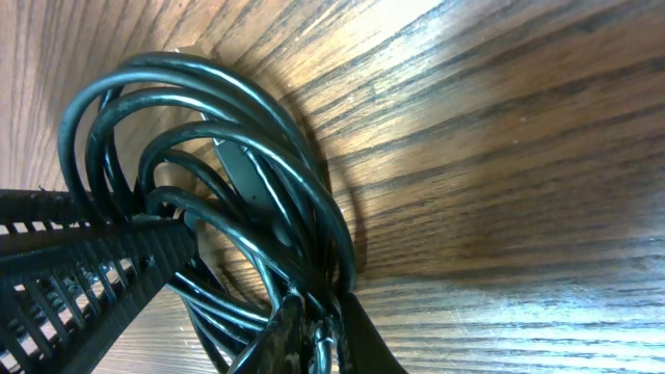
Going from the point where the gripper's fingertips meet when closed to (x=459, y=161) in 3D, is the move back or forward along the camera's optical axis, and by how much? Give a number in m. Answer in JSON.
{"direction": "back", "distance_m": 0.017}

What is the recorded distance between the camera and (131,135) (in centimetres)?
14.7

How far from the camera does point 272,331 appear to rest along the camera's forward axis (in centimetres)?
6.9

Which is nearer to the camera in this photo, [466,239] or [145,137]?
[466,239]

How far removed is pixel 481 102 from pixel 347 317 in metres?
0.055

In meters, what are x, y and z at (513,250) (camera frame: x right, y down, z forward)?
(0.043, 0.015, 0.079)

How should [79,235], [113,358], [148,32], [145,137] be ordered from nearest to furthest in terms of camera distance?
[79,235], [148,32], [145,137], [113,358]

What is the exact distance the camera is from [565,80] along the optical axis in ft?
0.205

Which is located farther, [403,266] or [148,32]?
[148,32]

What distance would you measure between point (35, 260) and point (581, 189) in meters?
0.127

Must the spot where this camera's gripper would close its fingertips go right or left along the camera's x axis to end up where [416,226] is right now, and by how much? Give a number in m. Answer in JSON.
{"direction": "right", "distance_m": 0.023}

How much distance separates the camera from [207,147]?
119mm

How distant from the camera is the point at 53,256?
87mm

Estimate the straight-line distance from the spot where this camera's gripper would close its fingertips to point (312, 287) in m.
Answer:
0.008

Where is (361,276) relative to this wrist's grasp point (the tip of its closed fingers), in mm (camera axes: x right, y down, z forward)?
(10, -6, 12)

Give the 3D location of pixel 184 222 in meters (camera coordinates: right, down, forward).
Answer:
(-0.054, 0.014, 0.125)

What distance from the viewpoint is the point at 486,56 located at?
0.068 meters

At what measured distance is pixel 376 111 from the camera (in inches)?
3.32

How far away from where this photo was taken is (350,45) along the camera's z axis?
0.268 ft

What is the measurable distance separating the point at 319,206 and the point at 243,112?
0.109 ft

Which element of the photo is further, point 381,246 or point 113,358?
point 113,358

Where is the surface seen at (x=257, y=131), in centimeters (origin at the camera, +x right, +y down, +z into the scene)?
(-2.0, -1.5, 9.2)

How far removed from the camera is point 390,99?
81 mm

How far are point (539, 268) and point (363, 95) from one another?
59mm

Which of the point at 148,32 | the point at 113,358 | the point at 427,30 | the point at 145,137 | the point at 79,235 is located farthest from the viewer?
the point at 113,358

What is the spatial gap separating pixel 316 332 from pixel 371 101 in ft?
0.216
